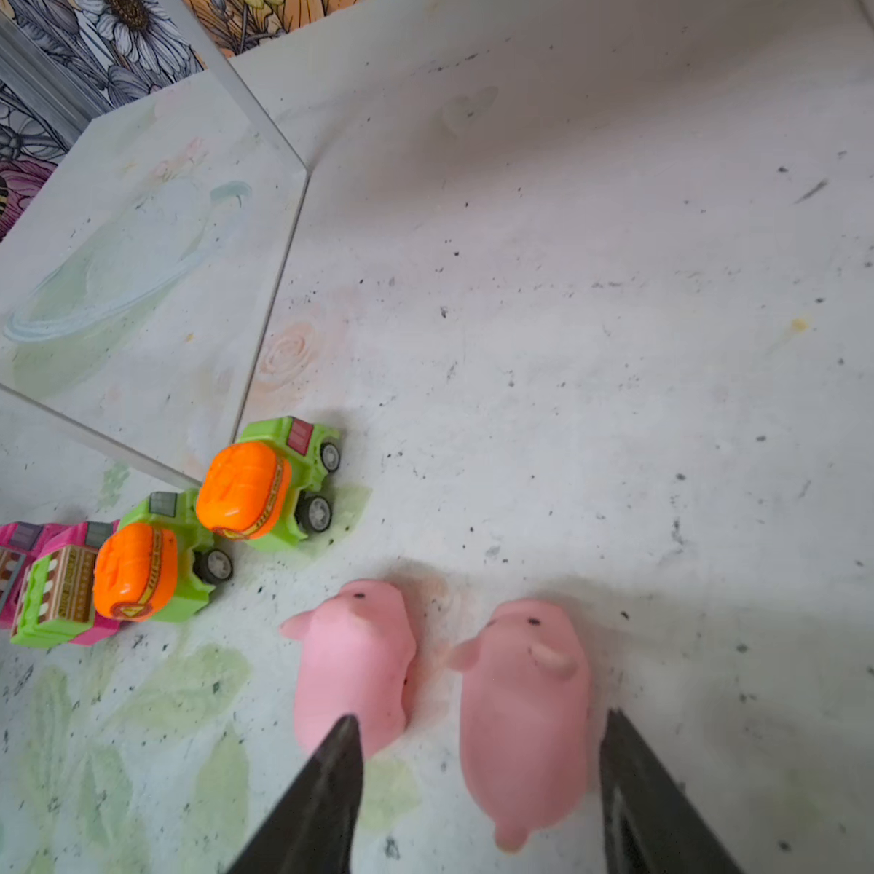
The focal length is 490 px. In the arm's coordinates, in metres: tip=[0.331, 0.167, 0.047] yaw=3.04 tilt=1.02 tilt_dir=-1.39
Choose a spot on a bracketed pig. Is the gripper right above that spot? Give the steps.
Bracketed pig: pixel (524, 703)
Going straight down, the gripper lands at: (501, 742)
Offset right in the image ≈ 0.005 m
Offset up in the image ≈ 0.007 m
Image right, in the arm's axes = (cos(yaw), sin(yaw)) = (cos(3.04), sin(3.04)) = (-0.995, 0.101)
Image up, in the arm's axes = (-sin(yaw), cos(yaw)) = (-0.101, -0.995)
Move = offset right × image right + offset up × image up = 0.005 × (-0.995, 0.101) + 0.007 × (-0.101, -0.995) = (-0.006, -0.006) m
Target = tip + move = (0.331, 0.167) + (-0.006, -0.006) = (0.325, 0.161) m
Distance to move = √((-0.006)² + (-0.006)²) = 0.008 m
Lined up (within 0.02 m)? 0.008 < 0.02, so yes
